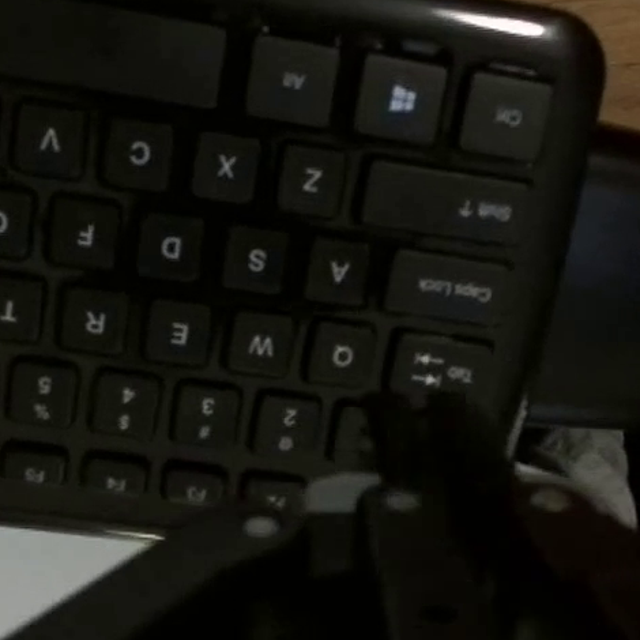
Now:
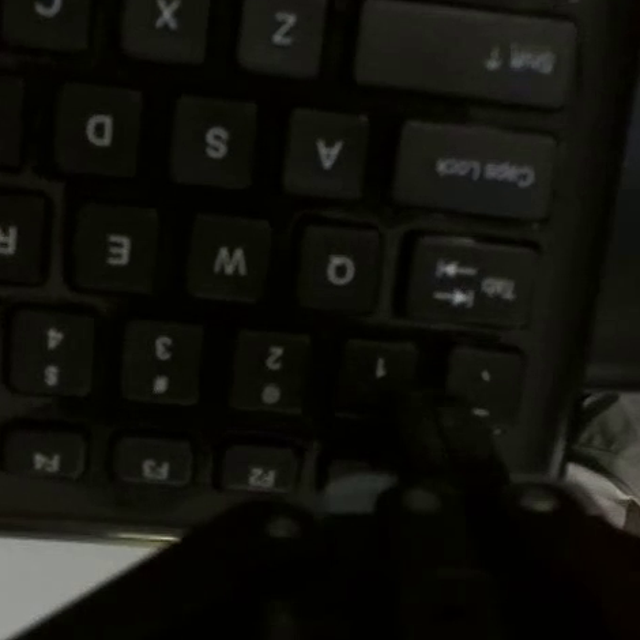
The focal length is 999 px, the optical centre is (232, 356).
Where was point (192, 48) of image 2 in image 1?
[243, 192]
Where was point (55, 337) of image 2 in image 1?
[128, 394]
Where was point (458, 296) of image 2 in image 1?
[429, 378]
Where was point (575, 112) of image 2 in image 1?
[525, 248]
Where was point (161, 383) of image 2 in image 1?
[203, 430]
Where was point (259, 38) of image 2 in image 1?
[292, 187]
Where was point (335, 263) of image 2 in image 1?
[339, 350]
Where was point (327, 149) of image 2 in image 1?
[338, 268]
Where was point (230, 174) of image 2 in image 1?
[265, 283]
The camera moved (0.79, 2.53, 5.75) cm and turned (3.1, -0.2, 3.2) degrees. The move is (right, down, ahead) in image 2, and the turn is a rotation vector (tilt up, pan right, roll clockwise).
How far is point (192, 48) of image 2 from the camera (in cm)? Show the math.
Match in image 1: (243, 192)
Lens distortion: small
Corrected for the turn = (243, 192) rotated by (-3.1, 0.2, -3.2) degrees = (239, 247)
Disparity in y = 247 - 48 = 199 px
Pixels from centre = 247 - 356 = -109 px
Depth = (focal length * move down - pixels from centre * move ahead) / disparity = (999 * 2.53 - (-109) * 5.75) / 199 = (2527.47 - (-626.75)) / 199 = 3154.22 / 199 = 15.9 cm
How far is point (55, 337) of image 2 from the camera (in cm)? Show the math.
Match in image 1: (128, 394)
Lens distortion: small
Corrected for the turn = (128, 394) rotated by (-3.1, 0.2, -3.2) degrees = (135, 454)
Disparity in y = 454 - 337 = 117 px
Pixels from centre = 454 - 356 = 98 px
Depth = (focal length * move down - pixels from centre * move ahead) / disparity = (999 * 2.53 - 98 * 5.75) / 117 = (2527.47 - 563.5) / 117 = 1963.97 / 117 = 16.8 cm
